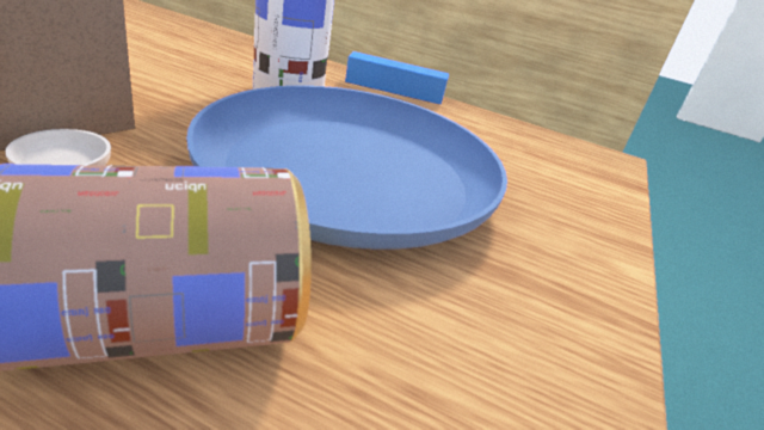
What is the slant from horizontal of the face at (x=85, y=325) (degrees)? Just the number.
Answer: 85
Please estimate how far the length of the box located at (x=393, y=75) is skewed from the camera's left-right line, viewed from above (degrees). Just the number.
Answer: 11
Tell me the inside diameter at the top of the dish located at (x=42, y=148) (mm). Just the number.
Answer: 50
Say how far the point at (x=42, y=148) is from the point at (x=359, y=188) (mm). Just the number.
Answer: 203
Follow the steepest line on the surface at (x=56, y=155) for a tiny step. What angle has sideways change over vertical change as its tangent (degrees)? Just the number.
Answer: 90
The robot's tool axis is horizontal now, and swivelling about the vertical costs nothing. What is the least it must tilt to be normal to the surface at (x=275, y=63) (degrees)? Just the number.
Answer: 0
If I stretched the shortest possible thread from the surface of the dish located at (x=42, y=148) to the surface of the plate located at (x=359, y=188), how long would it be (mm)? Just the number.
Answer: 47
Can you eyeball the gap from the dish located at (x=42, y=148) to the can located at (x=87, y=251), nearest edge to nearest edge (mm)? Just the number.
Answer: 83
